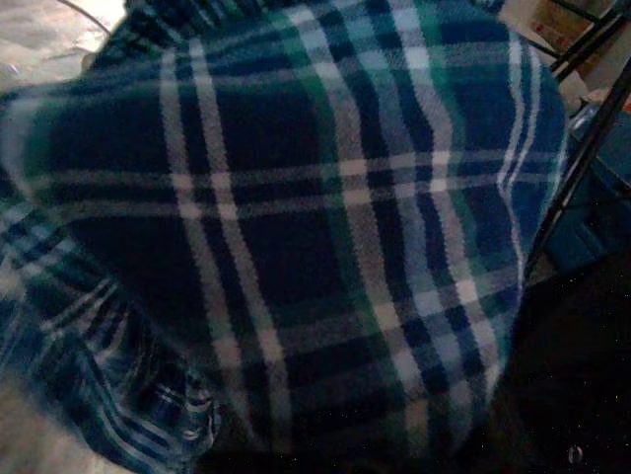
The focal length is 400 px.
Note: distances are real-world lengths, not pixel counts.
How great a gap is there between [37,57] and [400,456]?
172.3 centimetres

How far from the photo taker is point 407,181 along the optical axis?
0.07 metres

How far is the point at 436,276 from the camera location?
71 mm

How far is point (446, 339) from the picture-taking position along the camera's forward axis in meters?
0.07

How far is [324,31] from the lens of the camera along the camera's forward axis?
7.2 centimetres

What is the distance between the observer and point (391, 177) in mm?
70

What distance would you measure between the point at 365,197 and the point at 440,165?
0.050 feet

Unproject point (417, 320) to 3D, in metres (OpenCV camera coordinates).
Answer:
(0.017, 0.015, 0.069)

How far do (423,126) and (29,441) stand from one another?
2.632 ft

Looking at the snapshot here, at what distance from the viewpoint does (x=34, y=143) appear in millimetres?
74

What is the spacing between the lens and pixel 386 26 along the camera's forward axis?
2.83 inches

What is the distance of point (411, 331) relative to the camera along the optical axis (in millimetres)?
69

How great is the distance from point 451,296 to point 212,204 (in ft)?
0.15

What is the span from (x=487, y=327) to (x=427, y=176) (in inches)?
1.14

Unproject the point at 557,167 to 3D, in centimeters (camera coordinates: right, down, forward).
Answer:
(5.0, -1.3, 8.3)

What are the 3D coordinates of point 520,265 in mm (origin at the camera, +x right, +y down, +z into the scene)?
(39, 6, 75)

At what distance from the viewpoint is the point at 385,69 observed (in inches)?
2.75
